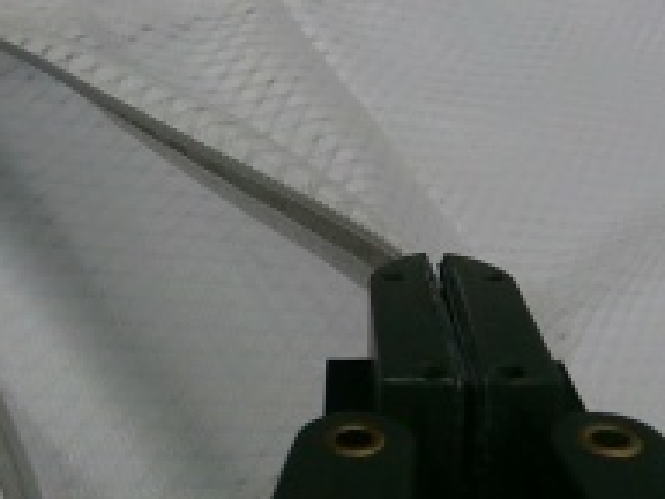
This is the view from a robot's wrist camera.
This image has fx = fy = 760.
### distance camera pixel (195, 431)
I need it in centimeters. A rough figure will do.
It's 16 centimeters away.

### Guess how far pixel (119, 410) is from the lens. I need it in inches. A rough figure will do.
About 6 inches.

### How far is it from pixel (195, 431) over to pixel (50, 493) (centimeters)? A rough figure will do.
Around 3 centimeters.

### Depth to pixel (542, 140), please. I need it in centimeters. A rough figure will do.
It's 25 centimeters away.

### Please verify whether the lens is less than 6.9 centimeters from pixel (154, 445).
No

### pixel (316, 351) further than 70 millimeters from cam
Yes

